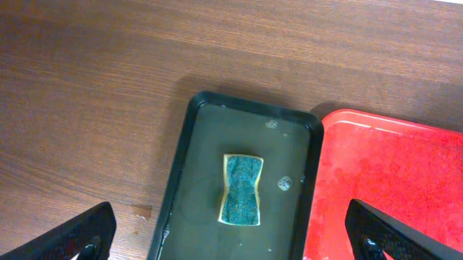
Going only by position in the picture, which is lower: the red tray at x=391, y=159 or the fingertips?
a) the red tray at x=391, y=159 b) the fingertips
b
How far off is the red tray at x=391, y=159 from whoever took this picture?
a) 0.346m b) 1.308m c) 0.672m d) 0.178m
a
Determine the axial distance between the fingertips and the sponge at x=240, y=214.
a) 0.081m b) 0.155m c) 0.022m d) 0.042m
b
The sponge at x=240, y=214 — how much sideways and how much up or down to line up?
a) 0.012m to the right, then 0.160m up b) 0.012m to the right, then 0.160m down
b
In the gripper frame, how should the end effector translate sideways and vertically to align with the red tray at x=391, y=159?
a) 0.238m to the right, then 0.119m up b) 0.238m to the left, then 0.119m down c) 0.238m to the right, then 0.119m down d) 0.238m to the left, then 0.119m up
c
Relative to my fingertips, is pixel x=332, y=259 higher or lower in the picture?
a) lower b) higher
a
